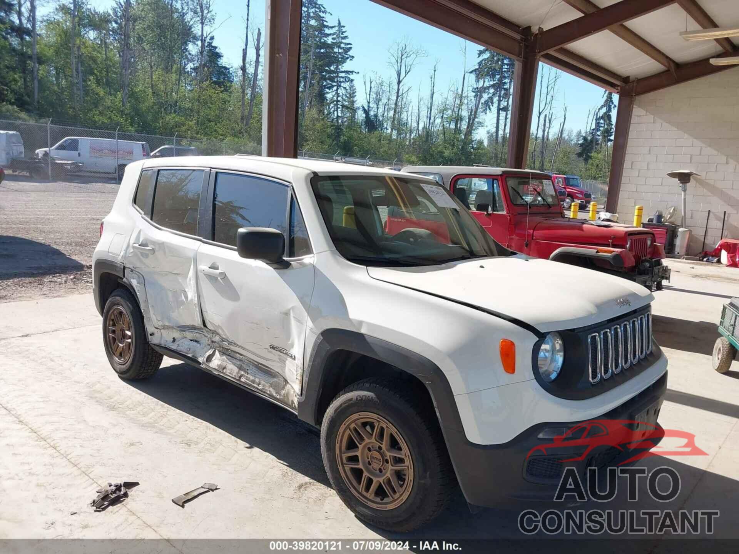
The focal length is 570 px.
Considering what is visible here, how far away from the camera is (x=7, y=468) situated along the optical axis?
327cm

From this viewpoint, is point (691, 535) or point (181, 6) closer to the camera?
point (691, 535)

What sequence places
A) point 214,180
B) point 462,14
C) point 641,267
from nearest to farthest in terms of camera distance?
1. point 214,180
2. point 641,267
3. point 462,14

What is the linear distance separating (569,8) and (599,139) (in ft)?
182

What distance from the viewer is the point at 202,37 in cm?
4022

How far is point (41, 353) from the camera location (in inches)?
208

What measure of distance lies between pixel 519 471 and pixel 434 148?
3861 cm

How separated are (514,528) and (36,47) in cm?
3843

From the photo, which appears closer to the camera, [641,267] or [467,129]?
[641,267]

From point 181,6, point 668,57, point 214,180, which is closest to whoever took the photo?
point 214,180

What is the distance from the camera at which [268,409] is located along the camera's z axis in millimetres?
4348

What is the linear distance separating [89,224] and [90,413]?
11.9 metres

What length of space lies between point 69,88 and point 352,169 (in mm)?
37836

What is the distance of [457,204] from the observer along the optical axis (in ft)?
13.8

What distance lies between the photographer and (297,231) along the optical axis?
10.9ft

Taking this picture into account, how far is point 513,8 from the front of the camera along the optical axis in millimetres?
11750

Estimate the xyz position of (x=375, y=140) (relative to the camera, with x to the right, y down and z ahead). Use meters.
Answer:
(0.38, -9.21, 38.22)

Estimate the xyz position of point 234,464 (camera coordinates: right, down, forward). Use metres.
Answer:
(-0.83, 1.16, 3.49)

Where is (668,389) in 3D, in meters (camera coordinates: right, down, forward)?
(2.77, 1.05, 5.25)

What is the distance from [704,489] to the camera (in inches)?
138

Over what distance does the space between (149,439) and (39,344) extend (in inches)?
103

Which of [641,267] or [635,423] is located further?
[641,267]

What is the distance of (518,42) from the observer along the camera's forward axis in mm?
13094
